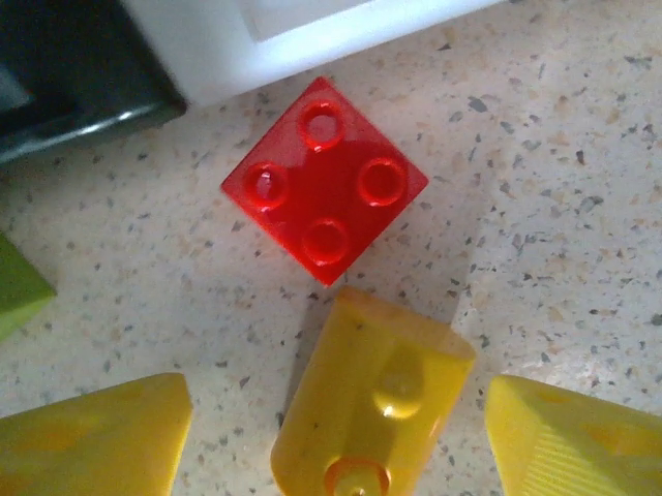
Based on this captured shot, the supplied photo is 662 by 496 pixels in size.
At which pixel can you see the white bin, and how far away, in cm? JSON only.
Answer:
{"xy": [311, 41], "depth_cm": 6.7}

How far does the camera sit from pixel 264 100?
10.0 centimetres

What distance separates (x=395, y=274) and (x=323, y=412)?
1.54 inches

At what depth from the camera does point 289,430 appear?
0.09 metres

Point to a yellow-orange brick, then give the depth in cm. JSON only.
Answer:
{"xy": [367, 403], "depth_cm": 7.8}

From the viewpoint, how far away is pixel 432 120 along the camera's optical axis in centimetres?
10.0

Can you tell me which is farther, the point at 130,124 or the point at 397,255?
the point at 397,255

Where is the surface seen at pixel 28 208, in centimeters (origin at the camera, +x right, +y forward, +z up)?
(-7.9, 10.3, 1.0)

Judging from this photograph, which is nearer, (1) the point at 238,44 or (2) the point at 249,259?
(1) the point at 238,44

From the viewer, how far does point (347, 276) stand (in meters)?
0.10

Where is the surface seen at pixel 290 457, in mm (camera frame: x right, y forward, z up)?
(-9, 88, -46)

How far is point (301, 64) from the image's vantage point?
0.07 metres

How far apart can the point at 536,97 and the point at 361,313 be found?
7.0 centimetres

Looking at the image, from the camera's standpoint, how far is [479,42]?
0.10 m

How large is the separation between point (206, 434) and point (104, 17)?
100mm

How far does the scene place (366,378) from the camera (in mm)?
78

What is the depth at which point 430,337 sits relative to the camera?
8.5cm

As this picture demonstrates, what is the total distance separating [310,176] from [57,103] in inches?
1.78
